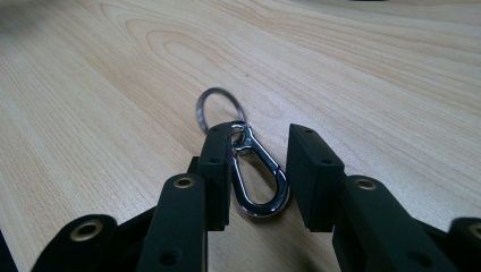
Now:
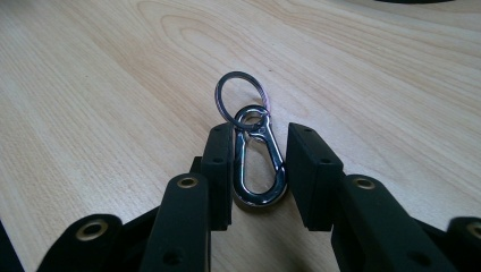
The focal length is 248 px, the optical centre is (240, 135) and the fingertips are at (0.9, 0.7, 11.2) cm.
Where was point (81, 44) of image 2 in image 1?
[74, 64]
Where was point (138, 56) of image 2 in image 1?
[126, 71]
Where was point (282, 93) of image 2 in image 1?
[258, 96]
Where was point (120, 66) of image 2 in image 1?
[109, 81]
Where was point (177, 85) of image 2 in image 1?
[160, 95]
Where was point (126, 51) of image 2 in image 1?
[115, 67]
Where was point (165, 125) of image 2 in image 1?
[148, 133]
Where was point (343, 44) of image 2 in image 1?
[316, 45]
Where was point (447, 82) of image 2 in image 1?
[418, 74]
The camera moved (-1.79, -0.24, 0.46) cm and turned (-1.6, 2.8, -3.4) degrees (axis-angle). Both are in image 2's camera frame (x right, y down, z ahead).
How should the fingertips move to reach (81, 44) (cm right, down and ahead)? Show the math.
Same point in image 1: (74, 64)
Lens distortion: small
Corrected for the turn = (74, 64) rotated by (1.6, -2.8, 3.4) degrees = (59, 43)
Parallax in x = 59 − 81 = -22 px
Pixels from centre = 59 − 240 = -181 px
Depth = (focal length × move right − pixels from centre × move ahead) / parallax = (248 × (-1.79) − (-181) × 0.46) / (-22) = (-443.92 − (-83.26)) / (-22) = -360.66 / (-22) = 16.4 cm
Right of the camera ≈ -10.7 cm
Down from the camera ≈ -6.1 cm
Offset = (right, down, depth) − fingertips = (-10.7, -6.1, 16.4) − (0.9, 0.7, 11.2) = (-11.6, -6.8, 5.2) cm
Between the fingers? no
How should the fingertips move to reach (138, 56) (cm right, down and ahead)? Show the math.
Same point in image 1: (126, 71)
Lens distortion: small
Corrected for the turn = (126, 71) rotated by (1.6, -2.8, 3.4) degrees = (114, 55)
Parallax in x = 114 − 138 = -24 px
Pixels from centre = 114 − 240 = -126 px
Depth = (focal length × move right − pixels from centre × move ahead) / parallax = (248 × (-1.79) − (-126) × 0.46) / (-24) = (-443.92 − (-57.96)) / (-24) = -385.96 / (-24) = 16.1 cm
Right of the camera = (x − centre x) × depth / focal length = (138 − 240) × 16.1 / 248 = -6.6 cm
Down from the camera = (y − centre y) × depth / focal length = (56 − 135) × 16.1 / 248 = -5.1 cm
Offset = (right, down, depth) − fingertips = (-6.6, -5.1, 16.1) − (0.9, 0.7, 11.2) = (-7.5, -5.8, 4.9) cm
Between the fingers? no
